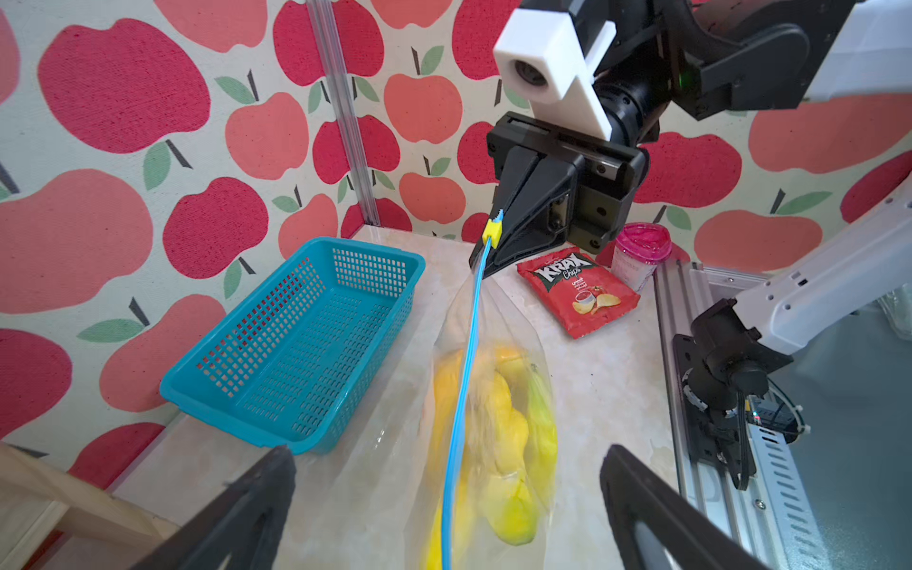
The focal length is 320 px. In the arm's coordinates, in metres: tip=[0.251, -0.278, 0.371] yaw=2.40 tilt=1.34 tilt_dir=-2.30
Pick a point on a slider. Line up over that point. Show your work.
Slider: at (493, 229)
Spot straight below the gripper: below the picture
Error right in the picture ≈ 0.025 m
Error up in the picture ≈ 0.119 m
Picture right, in the arm's axes = (cos(yaw), sin(yaw)) = (cos(2.40), sin(2.40)) = (-0.737, 0.675)
Picture up, in the arm's axes = (-sin(yaw), cos(yaw)) = (-0.675, -0.737)
Move = error right * picture right + error up * picture up = 0.025 * (-0.737, 0.675) + 0.119 * (-0.675, -0.737) = (-0.099, -0.071) m
Goal = tip + move = (0.251, -0.278) + (-0.099, -0.071) = (0.152, -0.349) m
Length of the move = sqrt((-0.099)^2 + (-0.071)^2) = 0.122 m
Lined up before moving (within 0.02 m)? 0.122 >= 0.02, so no
